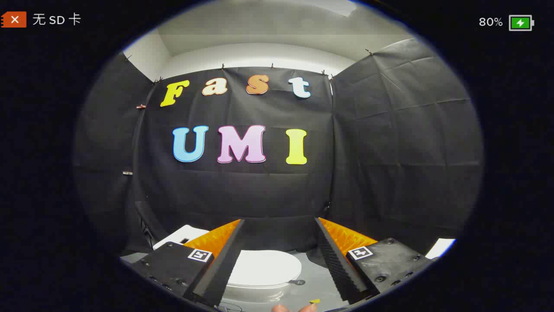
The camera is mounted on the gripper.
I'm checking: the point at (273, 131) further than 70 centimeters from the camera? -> yes
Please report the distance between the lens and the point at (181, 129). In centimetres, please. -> about 91 centimeters
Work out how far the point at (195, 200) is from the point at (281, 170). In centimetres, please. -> about 75 centimeters
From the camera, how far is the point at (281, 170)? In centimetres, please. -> about 104 centimeters
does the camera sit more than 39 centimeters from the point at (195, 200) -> yes
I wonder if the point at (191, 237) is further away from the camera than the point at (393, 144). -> no
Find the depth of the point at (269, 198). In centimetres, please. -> about 101 centimeters
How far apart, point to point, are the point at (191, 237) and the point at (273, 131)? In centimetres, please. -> about 102 centimeters
